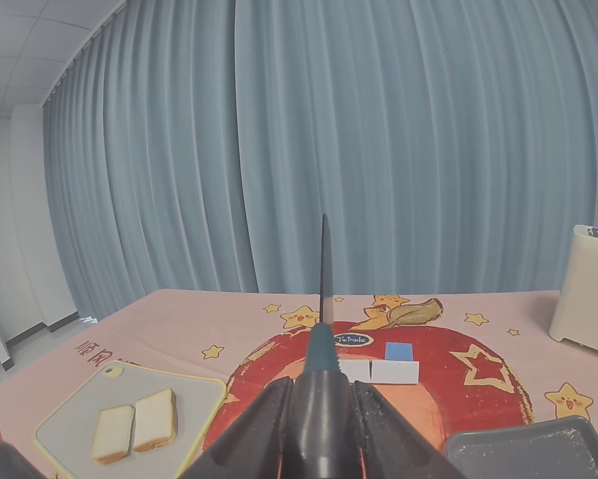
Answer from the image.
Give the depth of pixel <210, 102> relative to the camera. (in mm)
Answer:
It's roughly 1020 mm from the lens.
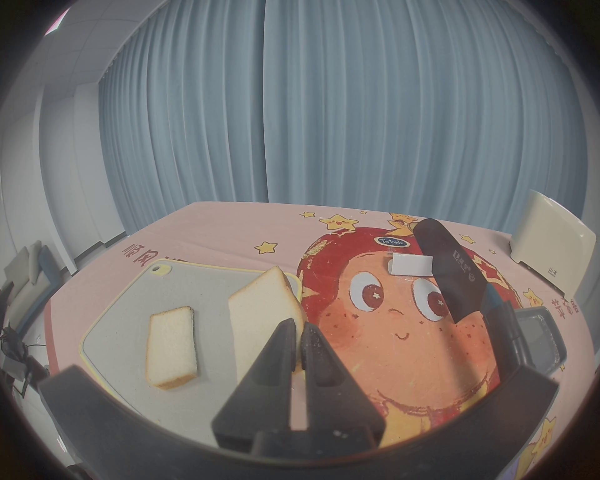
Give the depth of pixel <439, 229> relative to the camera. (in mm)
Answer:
It's roughly 163 mm from the lens.
